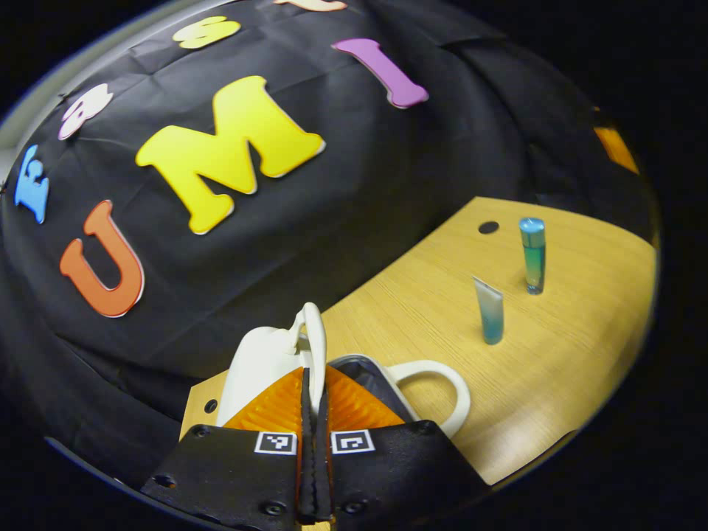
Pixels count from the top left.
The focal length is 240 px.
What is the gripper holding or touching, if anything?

It appears to be gripping the white handle of a cup-like object.

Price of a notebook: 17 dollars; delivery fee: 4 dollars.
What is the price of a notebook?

17 dollars

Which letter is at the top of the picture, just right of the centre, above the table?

A purple letter I

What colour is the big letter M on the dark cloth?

Yellow

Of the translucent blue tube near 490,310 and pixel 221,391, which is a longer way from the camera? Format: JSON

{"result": "pixel 221,391"}

